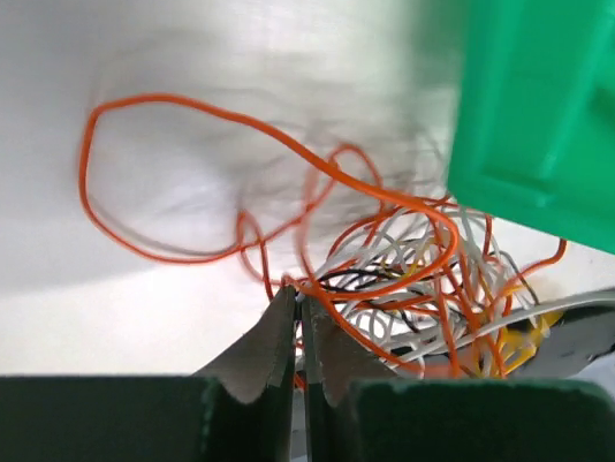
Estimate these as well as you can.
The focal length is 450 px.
**From the camera's point of view, how much farther is the spot at (547,370) than the spot at (350,340) (centimetres)? Don't use digits.**
Thirty-three centimetres.

**From the camera's point of view, how much farther is the spot at (164,149) than the spot at (364,349) (centimetres)? Don't use digits.**
Three centimetres.

**Let me know the depth of the spot at (566,228). [centimetres] Don't use digits.**
Twelve centimetres.

**Is the separation between the spot at (270,149) and the camera under 7 centimetres? Answer yes or no.**
No.

**From where this photo was taken, how far away is the spot at (44,77) (centimetres)? Don't use digits.**
Ten centimetres.

